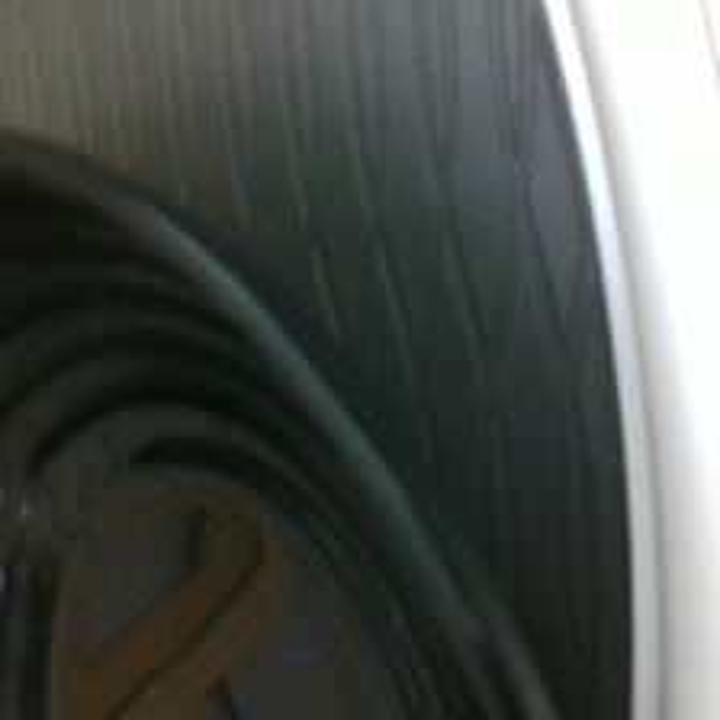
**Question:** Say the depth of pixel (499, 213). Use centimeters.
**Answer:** 10.1 centimeters from the camera.

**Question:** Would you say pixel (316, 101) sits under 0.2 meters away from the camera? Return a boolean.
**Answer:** true

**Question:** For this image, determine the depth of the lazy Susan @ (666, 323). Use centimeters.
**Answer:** It's roughly 9.4 centimeters from the lens.

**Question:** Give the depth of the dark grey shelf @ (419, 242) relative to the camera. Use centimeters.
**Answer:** Close to 10.6 centimeters.

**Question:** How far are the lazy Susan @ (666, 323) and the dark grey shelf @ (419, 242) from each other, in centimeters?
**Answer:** That's roughly 3.2 centimeters.

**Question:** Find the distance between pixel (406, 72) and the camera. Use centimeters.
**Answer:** About 10.4 centimeters from the camera.

